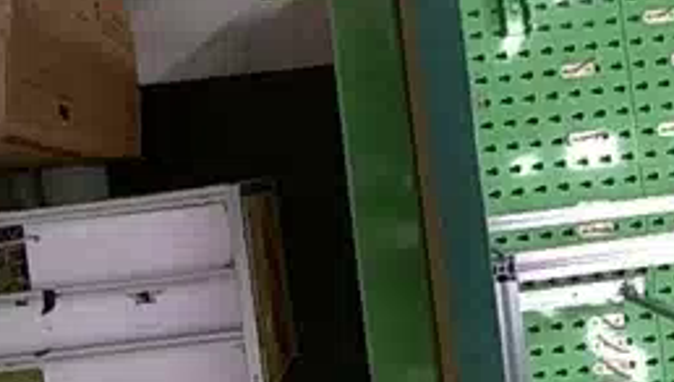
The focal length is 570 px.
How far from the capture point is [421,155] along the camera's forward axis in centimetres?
44.2

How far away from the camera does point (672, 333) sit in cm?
116.8

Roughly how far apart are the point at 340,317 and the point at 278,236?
0.277 metres

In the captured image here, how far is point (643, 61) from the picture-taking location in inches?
46.32

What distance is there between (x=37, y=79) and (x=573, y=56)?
1014mm

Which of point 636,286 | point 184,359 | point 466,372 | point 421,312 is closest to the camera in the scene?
point 466,372

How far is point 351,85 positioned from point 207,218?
46.4cm

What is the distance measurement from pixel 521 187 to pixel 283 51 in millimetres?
643

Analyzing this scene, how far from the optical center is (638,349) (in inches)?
46.19

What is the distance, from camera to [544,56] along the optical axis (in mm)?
1193

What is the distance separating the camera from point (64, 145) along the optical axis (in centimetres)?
89.4

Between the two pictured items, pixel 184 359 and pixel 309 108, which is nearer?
pixel 184 359

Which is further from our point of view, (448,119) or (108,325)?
(108,325)

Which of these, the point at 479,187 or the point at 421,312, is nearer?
the point at 479,187

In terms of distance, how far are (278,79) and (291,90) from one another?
3.8 cm

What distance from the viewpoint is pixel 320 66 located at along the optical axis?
1.262 meters

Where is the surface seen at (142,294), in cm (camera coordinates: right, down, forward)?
(-29.4, 15.7, 88.5)

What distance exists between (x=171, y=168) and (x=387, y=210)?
91.2cm

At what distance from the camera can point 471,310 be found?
0.345 metres

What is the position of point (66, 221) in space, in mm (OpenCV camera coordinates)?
(-407, 45, 887)

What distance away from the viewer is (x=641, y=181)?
3.858 feet

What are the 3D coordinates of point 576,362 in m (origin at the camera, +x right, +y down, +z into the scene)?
(0.518, 0.371, 1.184)

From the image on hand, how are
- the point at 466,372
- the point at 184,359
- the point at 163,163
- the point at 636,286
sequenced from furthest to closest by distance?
the point at 163,163, the point at 636,286, the point at 184,359, the point at 466,372
